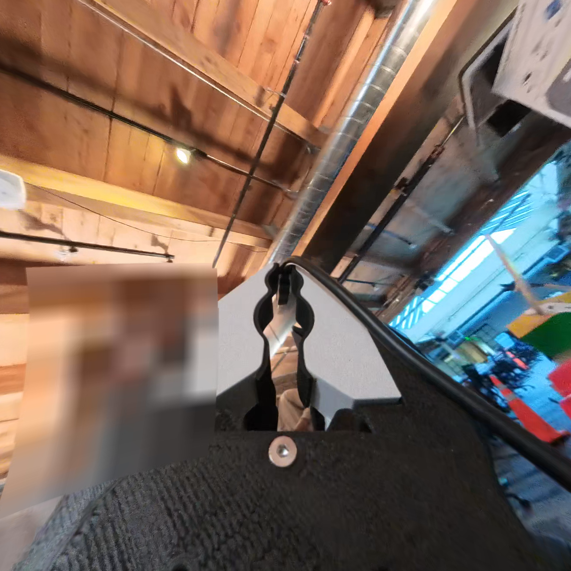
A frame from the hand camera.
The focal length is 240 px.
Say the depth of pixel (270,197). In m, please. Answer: about 2.968 meters
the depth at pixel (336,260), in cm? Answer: about 294.4 centimeters
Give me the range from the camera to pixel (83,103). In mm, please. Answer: about 1724 millimeters
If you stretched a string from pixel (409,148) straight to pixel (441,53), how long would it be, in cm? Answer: about 81.4 centimeters
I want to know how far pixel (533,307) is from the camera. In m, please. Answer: about 0.569 meters
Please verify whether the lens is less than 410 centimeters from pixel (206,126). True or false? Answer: true
